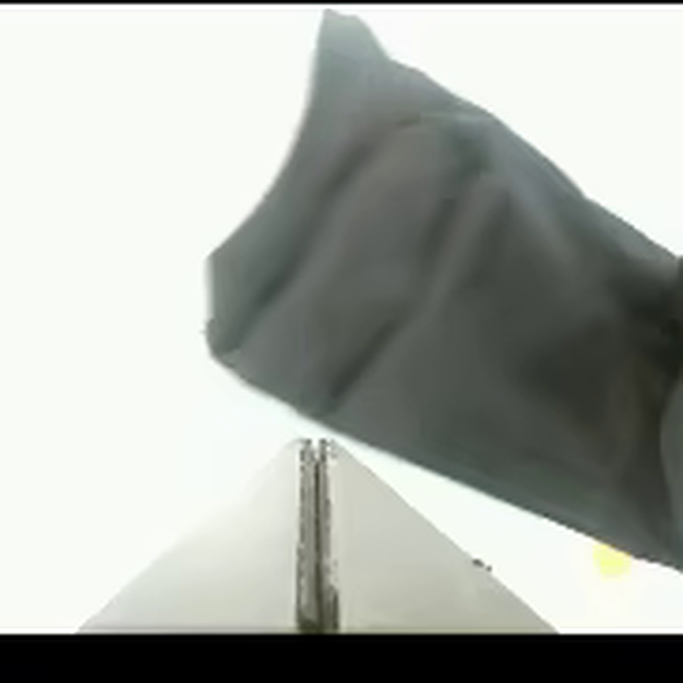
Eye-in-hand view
### How distant is the surface at 677,212 from the surface at 46,31, in millimeters?
371 millimetres

### Of the surface at 103,317 and the surface at 677,212, which has the smaller depth?
the surface at 103,317

### Is the surface at 13,388 nearer to the camera than the surface at 553,28, or the other way round?
the surface at 13,388

### What's the distance from my viewpoint to the surface at 46,31, in millimeters?
353 millimetres

### the depth at the surface at 129,200, in millimeters?
372 millimetres

### Looking at this photo, what's the depth of the surface at 121,272, in millimeters?
371 millimetres

